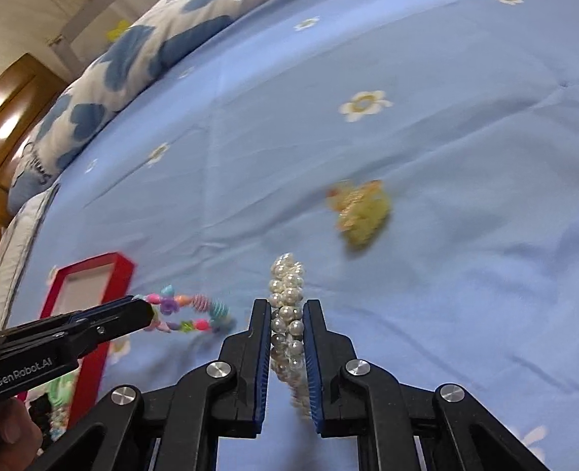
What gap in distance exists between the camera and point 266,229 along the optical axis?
25.4 cm

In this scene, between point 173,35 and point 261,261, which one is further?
point 173,35

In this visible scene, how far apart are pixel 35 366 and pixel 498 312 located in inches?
8.89

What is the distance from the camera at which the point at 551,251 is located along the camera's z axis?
0.130m

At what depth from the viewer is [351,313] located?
181 mm

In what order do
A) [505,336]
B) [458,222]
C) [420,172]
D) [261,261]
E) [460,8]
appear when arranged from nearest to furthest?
1. [505,336]
2. [458,222]
3. [420,172]
4. [261,261]
5. [460,8]

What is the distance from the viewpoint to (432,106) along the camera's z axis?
233mm

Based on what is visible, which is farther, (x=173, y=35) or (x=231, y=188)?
(x=173, y=35)

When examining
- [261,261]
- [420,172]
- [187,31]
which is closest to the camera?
[420,172]

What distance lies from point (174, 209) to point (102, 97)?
0.689 m

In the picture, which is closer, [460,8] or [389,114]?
[389,114]

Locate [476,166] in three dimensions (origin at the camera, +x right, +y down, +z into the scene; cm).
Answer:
(13.1, -4.7, 18.6)

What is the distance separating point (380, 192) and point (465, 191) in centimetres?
5.9

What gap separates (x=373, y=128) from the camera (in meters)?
0.254

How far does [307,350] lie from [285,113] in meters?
0.291

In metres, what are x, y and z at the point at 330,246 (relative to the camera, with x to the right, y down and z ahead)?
(0.029, 0.008, 0.216)

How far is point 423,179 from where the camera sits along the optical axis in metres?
0.204

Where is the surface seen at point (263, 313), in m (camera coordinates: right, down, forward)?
(-0.009, 0.029, 0.112)

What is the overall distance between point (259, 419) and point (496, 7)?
49.0 cm

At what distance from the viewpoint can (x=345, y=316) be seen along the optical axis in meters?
0.182

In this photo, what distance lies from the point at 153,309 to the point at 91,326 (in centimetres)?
5.6

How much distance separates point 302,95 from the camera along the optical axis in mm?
335

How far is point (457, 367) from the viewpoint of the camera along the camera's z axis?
5.17 inches
